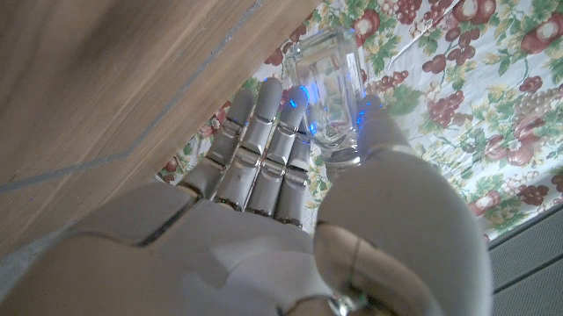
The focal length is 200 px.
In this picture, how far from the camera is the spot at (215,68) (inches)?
13.7 in

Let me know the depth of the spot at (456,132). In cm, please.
54.4 cm

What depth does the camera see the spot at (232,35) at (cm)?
30.1 cm

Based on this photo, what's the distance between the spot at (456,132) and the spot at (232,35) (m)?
0.612 m

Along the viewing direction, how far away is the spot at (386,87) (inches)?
21.1 in

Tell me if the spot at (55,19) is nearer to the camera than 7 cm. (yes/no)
No

